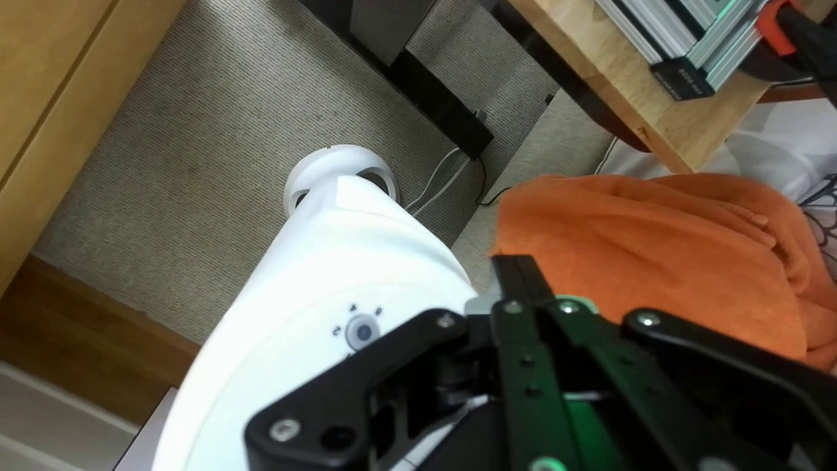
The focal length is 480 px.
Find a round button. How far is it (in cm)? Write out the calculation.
Position in the image: (361, 328)
Opposite edges: (346, 339), (375, 321)
Span in the image = sqrt((375 - 346)^2 + (339 - 321)^2) = 34 px
Real span ≈ 1.2 cm
Depth = focal length * real span / span in the image = 480 * 1.2 / 34 = 16.9 cm
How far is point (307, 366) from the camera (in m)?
0.158
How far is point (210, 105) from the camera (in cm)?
103.0
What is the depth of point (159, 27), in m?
0.903
